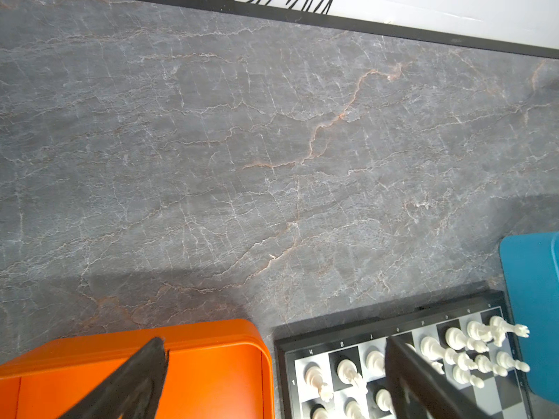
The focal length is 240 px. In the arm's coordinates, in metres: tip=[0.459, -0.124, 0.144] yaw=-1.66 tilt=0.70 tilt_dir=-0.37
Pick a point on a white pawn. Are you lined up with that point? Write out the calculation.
White pawn: at (314, 374)
Spot straight below the gripper: (241, 301)
Offset right in the image ≈ 0.062 m
Offset up in the image ≈ -0.056 m
Image right, in the arm's axes = (cos(yaw), sin(yaw)) = (cos(-1.66), sin(-1.66)) = (-0.089, -0.996)
Image up, in the arm's axes = (-sin(yaw), cos(yaw)) = (0.996, -0.089)
Move = offset right × image right + offset up × image up = 0.062 × (-0.089, -0.996) + (-0.056) × (0.996, -0.089) = (-0.061, -0.057) m
New position = tip + move = (0.459, -0.124) + (-0.061, -0.057) = (0.398, -0.181) m
Distance to move = √((-0.061)² + (-0.057)²) = 0.083 m
Lined up (within 0.02 m)? 0.083 ≥ 0.02, so no
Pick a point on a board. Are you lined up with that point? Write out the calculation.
Board: at (321, 348)
Spot straight below the gripper: (241, 301)
Offset right in the image ≈ 0.073 m
Offset up in the image ≈ -0.039 m
Image right, in the arm's axes = (cos(yaw), sin(yaw)) = (cos(-1.66), sin(-1.66)) = (-0.089, -0.996)
Image up, in the arm's axes = (-sin(yaw), cos(yaw)) = (0.996, -0.089)
Move = offset right × image right + offset up × image up = 0.073 × (-0.089, -0.996) + (-0.039) × (0.996, -0.089) = (-0.045, -0.069) m
New position = tip + move = (0.459, -0.124) + (-0.045, -0.069) = (0.414, -0.193) m
Distance to move = √((-0.045)² + (-0.069)²) = 0.082 m
Lined up (within 0.02 m)? 0.082 ≥ 0.02, so no
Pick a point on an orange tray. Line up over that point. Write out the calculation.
Orange tray: at (219, 384)
Spot straight below the gripper: (241, 301)
Offset right in the image ≈ -0.018 m
Offset up in the image ≈ -0.064 m
Image right, in the arm's axes = (cos(yaw), sin(yaw)) = (cos(-1.66), sin(-1.66)) = (-0.089, -0.996)
Image up, in the arm's axes = (-sin(yaw), cos(yaw)) = (0.996, -0.089)
Move = offset right × image right + offset up × image up = -0.018 × (-0.089, -0.996) + (-0.064) × (0.996, -0.089) = (-0.062, 0.024) m
New position = tip + move = (0.459, -0.124) + (-0.062, 0.024) = (0.397, -0.100) m
Distance to move = √((-0.062)² + 0.024²) = 0.066 m
Lined up before moving (within 0.02 m)? 0.066 ≥ 0.02, so no
